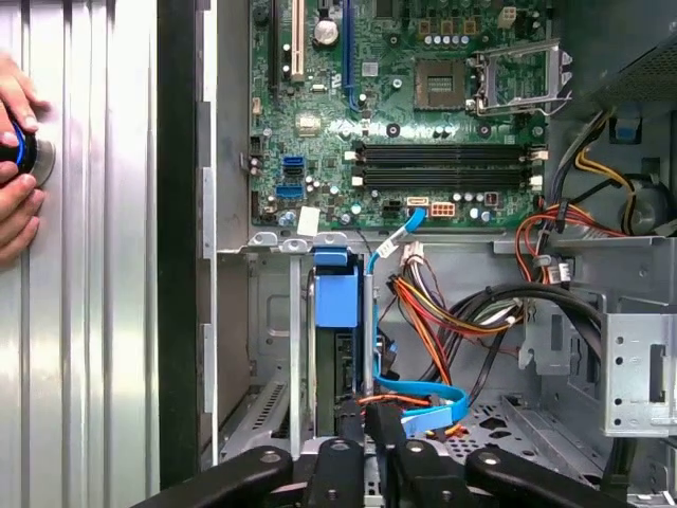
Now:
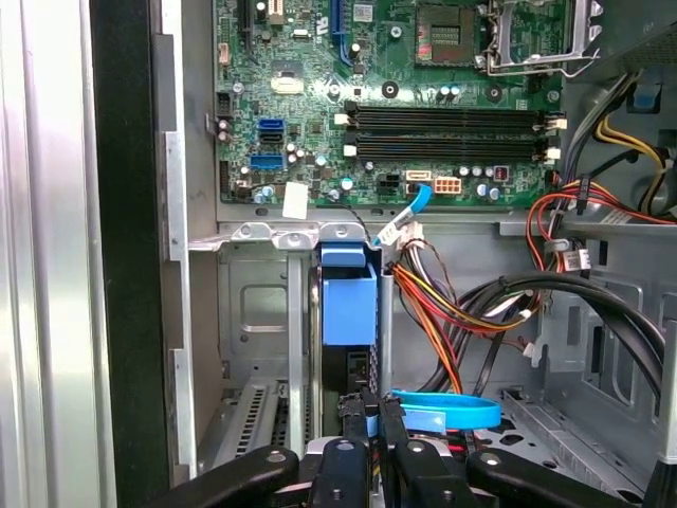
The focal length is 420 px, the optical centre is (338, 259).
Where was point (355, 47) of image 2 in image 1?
[362, 97]
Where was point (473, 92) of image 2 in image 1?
[465, 130]
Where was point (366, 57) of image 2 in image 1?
[372, 104]
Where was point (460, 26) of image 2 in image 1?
[453, 76]
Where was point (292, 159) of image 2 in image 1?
[310, 189]
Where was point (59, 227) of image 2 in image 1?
[124, 245]
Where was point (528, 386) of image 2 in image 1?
[527, 394]
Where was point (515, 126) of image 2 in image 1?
[503, 158]
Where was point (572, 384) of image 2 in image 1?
[562, 389]
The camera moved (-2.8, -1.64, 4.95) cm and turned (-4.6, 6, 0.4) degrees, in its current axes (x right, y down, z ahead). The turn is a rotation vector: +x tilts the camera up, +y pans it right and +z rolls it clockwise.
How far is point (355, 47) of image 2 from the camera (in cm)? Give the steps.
In image 1: (362, 97)
Lens distortion: small
With the camera's turn undone = (362, 97) rotated by (4.6, -6, -0.4) degrees = (317, 57)
Disparity in x = 317 − 355 = -38 px
Pixels from centre = 317 − 338 = -21 px
Depth = (focal length × move right − pixels from centre × move ahead) ÷ disparity = (420 × (-2.8) − (-21) × 4.95) ÷ (-38) = (-1176 − (-103.95)) ÷ (-38) = -1072.05 ÷ (-38) = 28.2 cm
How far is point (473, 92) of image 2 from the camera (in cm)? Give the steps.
In image 1: (465, 130)
Lens distortion: small
With the camera's turn undone = (465, 130) rotated by (4.6, -6, -0.4) degrees = (420, 95)
Disparity in x = 420 − 473 = -53 px
Pixels from centre = 420 − 338 = 82 px
Depth = (focal length × move right − pixels from centre × move ahead) ÷ disparity = (420 × (-2.8) − 82 × 4.95) ÷ (-53) = (-1176 − 405.9) ÷ (-53) = -1581.9 ÷ (-53) = 29.8 cm
